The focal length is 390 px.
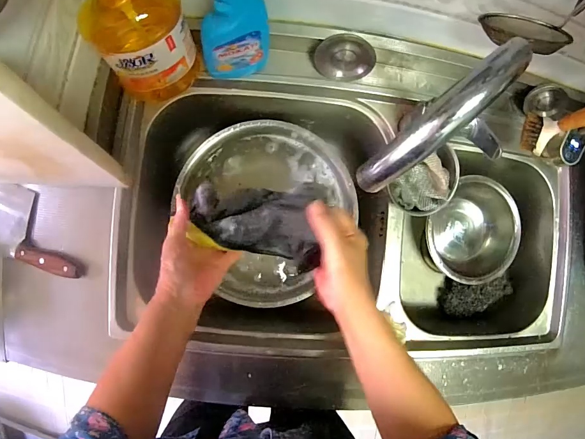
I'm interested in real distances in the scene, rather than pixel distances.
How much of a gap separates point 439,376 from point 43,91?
2.177 ft

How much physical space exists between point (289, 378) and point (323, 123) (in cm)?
52.6

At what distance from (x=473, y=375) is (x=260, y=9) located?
613 mm

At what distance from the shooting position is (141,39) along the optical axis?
42.5 cm

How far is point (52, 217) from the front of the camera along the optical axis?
0.522m

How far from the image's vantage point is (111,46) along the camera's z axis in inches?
16.93

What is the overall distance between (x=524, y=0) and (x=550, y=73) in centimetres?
19.9

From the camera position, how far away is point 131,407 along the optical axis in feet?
1.070

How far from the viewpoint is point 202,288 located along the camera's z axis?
1.493ft

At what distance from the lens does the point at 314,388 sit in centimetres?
57.8

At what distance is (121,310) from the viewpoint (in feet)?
1.729

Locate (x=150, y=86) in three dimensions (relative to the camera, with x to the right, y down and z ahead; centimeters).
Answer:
(-18.9, -17.3, 47.1)

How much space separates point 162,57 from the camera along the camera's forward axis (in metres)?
0.425

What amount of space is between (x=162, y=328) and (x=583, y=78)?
0.721m

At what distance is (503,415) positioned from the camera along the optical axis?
1.357 m

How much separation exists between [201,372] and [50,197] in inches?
14.04

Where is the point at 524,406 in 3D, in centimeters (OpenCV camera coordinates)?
(99.1, 81.2, 133.7)

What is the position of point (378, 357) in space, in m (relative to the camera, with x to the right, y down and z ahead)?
(0.089, 0.145, 0.388)
